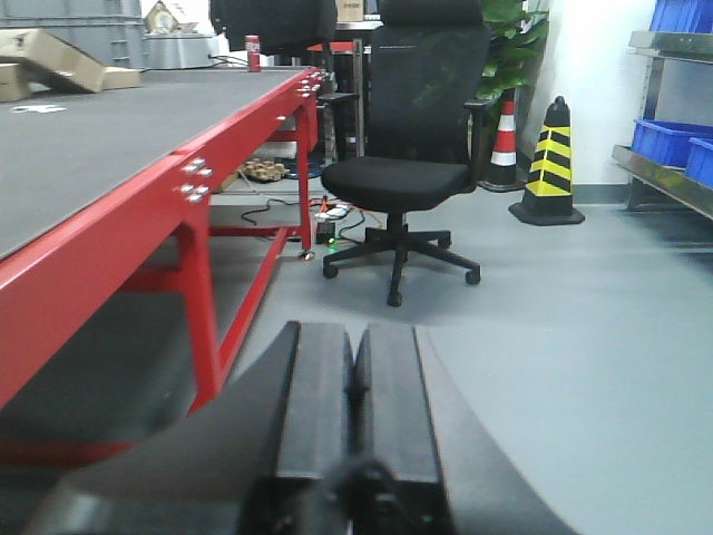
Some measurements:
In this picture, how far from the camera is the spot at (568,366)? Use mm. 1641 mm
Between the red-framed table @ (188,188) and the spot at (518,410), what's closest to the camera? the red-framed table @ (188,188)
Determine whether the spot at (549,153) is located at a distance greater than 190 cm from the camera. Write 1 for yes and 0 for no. 1
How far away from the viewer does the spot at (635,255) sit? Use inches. 92 in
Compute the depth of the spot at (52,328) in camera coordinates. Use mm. 524 mm
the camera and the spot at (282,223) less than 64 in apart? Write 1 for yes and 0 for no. 0
